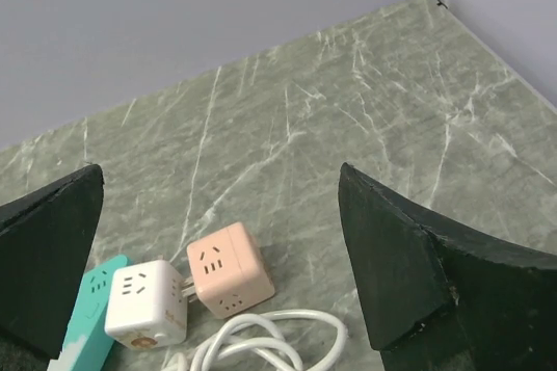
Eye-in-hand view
The white plug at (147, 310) left or right of gripper?
Left.

Robot gripper question: is the teal power strip more than 100mm from the fingertips in a straight line?
Yes.

